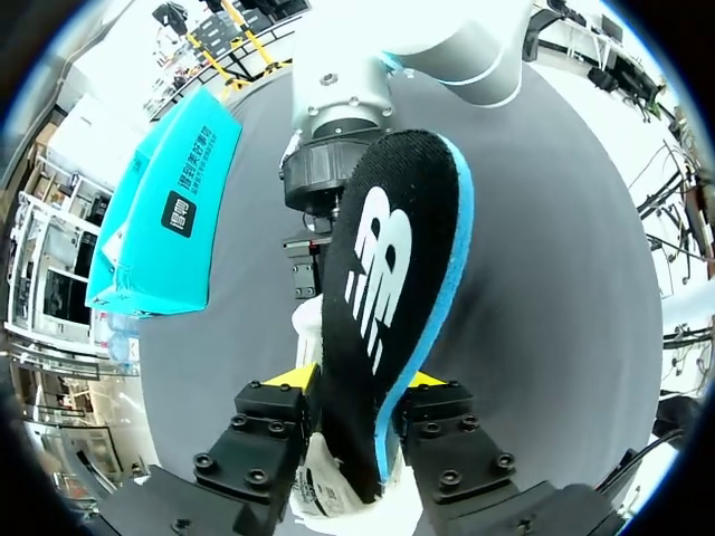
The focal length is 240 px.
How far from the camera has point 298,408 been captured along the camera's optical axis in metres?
0.079

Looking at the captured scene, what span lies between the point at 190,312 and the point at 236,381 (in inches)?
5.67

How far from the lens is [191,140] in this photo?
0.894 feet

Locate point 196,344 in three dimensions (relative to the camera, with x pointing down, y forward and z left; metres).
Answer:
(0.108, 0.289, 0.243)

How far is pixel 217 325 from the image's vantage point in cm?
28.4

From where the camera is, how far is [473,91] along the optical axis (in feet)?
0.549

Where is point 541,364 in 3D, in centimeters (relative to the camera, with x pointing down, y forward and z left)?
(9.0, 16.6, -18.3)

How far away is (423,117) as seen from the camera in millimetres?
275

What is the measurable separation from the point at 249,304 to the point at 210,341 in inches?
3.68

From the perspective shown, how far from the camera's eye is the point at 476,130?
0.809 feet

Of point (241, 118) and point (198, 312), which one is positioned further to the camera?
point (241, 118)

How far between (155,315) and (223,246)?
236mm

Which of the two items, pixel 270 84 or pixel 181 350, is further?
pixel 270 84

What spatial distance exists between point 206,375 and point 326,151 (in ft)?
1.086

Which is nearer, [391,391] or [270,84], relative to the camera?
[391,391]

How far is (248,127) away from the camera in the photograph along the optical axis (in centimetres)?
39.9

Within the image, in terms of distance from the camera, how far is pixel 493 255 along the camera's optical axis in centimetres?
20.8
